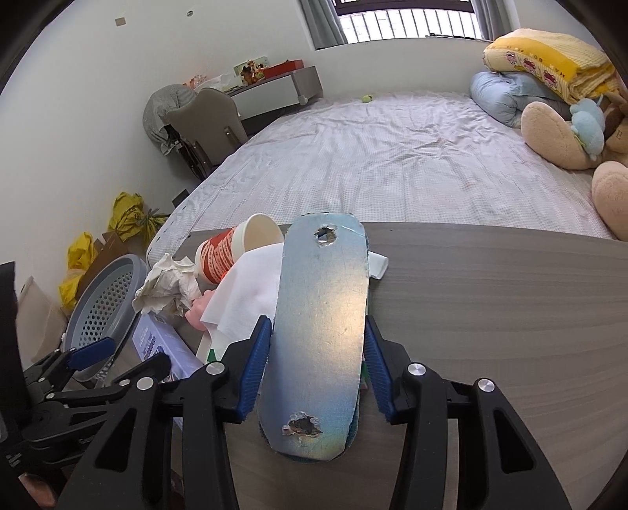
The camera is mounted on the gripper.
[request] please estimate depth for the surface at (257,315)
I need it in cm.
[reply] 16.0 centimetres.
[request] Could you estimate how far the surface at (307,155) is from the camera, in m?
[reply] 0.696 metres.
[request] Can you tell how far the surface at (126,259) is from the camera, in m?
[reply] 0.370 metres.
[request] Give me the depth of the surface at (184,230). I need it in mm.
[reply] 592 millimetres.
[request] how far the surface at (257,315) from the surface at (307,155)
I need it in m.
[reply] 0.660 metres.
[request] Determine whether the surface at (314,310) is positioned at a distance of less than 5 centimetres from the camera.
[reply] Nope.
